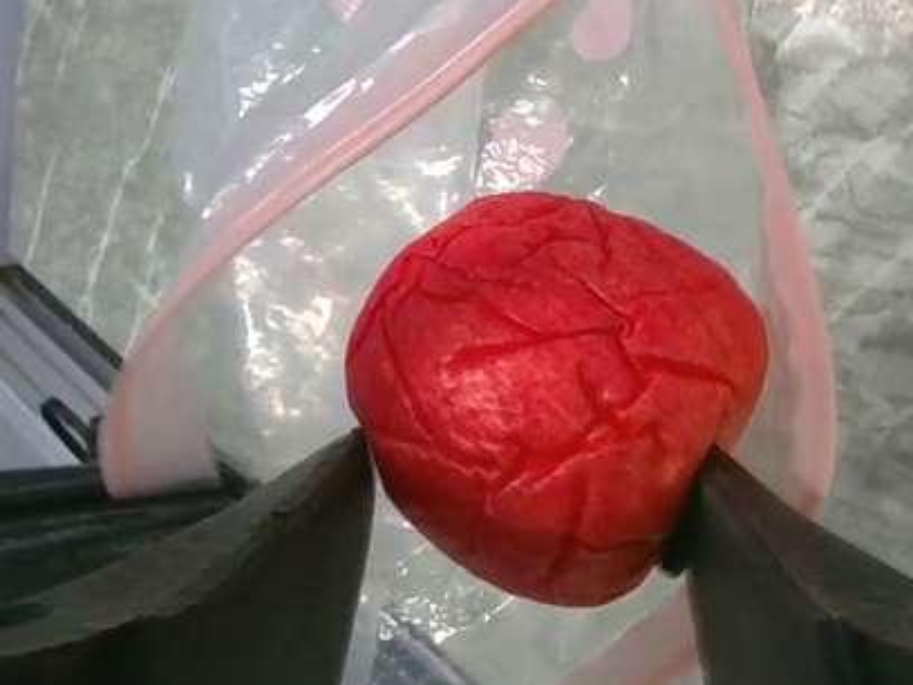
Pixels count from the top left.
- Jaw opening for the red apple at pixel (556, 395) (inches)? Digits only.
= 2.3
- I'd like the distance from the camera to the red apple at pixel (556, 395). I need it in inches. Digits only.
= 4.8
